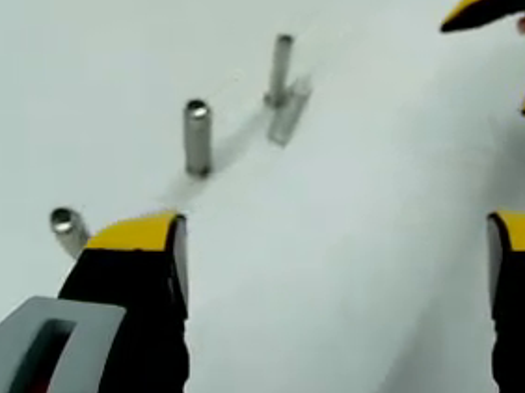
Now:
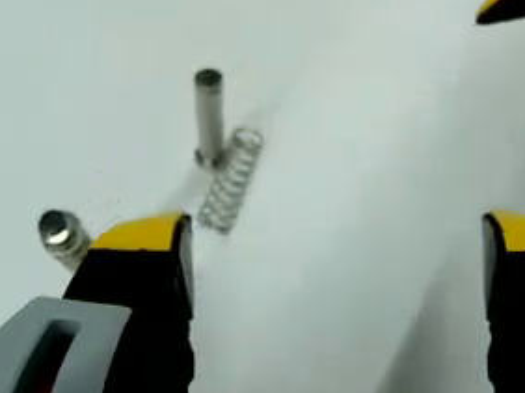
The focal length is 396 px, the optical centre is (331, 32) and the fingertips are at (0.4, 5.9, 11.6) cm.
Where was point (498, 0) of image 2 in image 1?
[454, 16]
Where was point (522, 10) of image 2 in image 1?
[471, 23]
